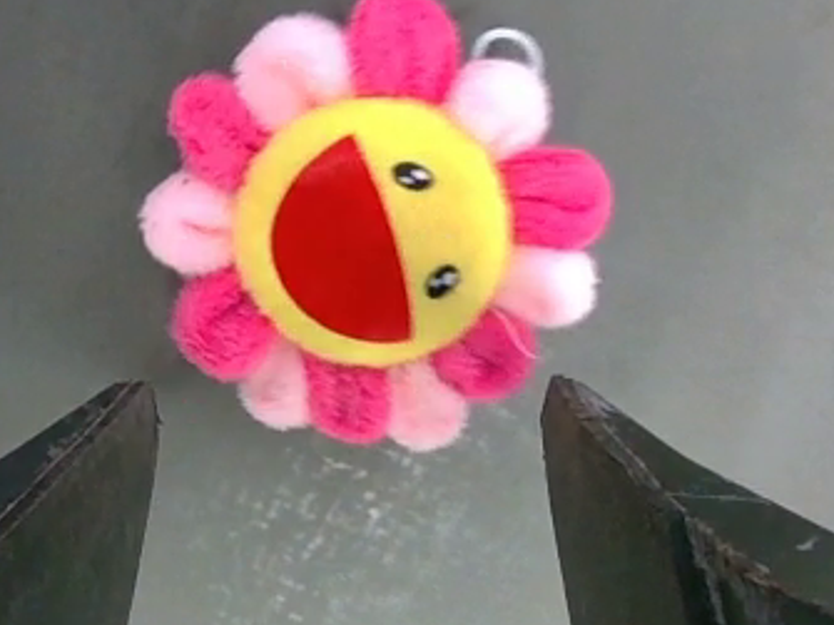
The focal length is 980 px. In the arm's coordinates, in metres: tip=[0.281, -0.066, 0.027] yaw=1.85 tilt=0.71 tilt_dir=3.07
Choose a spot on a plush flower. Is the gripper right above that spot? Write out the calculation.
Plush flower: at (372, 227)
Going straight down, the gripper lands at: (344, 405)
Gap right in the image ≈ 0.002 m
Gap up in the image ≈ 0.029 m
Image right, in the arm's axes = (cos(yaw), sin(yaw)) = (cos(1.85), sin(1.85)) = (-0.276, 0.961)
Image up, in the arm's axes = (-sin(yaw), cos(yaw)) = (-0.961, -0.276)
Move = gap right * image right + gap up * image up = 0.002 * (-0.276, 0.961) + 0.029 * (-0.961, -0.276) = (-0.028, -0.006) m
New position = tip + move = (0.281, -0.066) + (-0.028, -0.006) = (0.253, -0.072) m
Length of the move = sqrt((-0.028)^2 + (-0.006)^2) = 0.029 m
Lined up (within 0.02 m)? 0.029 >= 0.02, so no
